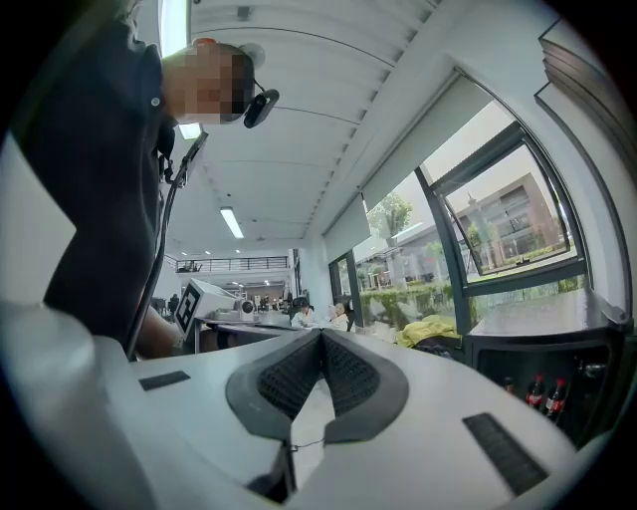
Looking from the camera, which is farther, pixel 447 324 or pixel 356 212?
pixel 356 212

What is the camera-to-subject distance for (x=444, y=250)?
962mm

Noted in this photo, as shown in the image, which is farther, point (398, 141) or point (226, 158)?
point (226, 158)

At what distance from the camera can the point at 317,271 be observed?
11.298ft

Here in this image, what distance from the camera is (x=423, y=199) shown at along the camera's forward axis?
4.027 feet

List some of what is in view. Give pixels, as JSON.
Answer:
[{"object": "soda bottles", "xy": [537, 392]}, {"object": "black fridge", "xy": [541, 349]}]

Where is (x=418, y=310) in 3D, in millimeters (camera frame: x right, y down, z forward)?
(1071, 610, 1415)

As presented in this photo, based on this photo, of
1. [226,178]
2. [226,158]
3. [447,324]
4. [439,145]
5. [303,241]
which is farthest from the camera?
[303,241]

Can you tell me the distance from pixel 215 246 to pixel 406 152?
456.7 centimetres

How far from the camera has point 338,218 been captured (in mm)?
2754

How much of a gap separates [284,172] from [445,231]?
2.065 meters

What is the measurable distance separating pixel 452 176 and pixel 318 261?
2864 millimetres

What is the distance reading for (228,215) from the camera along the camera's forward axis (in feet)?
7.132

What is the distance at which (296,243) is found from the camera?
165.90 inches

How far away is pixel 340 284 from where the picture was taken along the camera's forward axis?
10.071 feet

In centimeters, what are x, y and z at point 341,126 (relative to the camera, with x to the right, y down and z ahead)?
(24.1, -143.8, 137.1)

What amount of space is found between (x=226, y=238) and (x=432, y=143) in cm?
437.8

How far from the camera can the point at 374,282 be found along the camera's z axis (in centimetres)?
210.8
